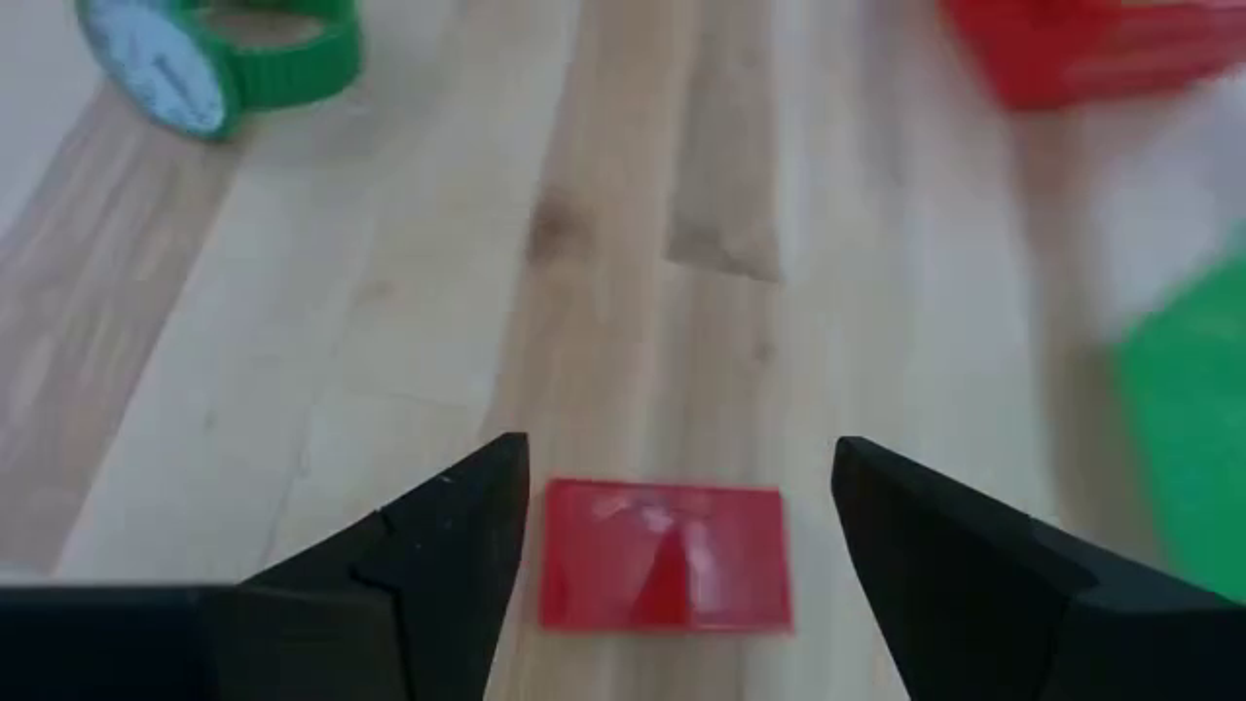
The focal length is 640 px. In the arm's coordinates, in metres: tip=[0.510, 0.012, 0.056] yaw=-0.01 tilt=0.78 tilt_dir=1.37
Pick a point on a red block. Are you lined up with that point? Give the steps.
Red block: at (664, 555)
Spot straight below the gripper: (628, 510)
Gap right in the picture: about 0.008 m
Gap up in the picture: about -0.011 m
Picture right, in the arm's axes = (cos(yaw), sin(yaw)) = (cos(-0.01), sin(-0.01)) = (1.000, -0.010)
Picture up, in the arm's axes = (-sin(yaw), cos(yaw)) = (0.010, 1.000)
Move = gap right * picture right + gap up * picture up = 0.008 * (1.000, -0.010) + (-0.011) * (0.010, 1.000) = (0.008, -0.011) m
Goal = tip + move = (0.510, 0.012) + (0.008, -0.011) = (0.518, 0.001) m
Distance to move = sqrt(0.008^2 + (-0.011)^2) = 0.014 m
Lined up (within 0.02 m)? 0.014 < 0.02, so yes
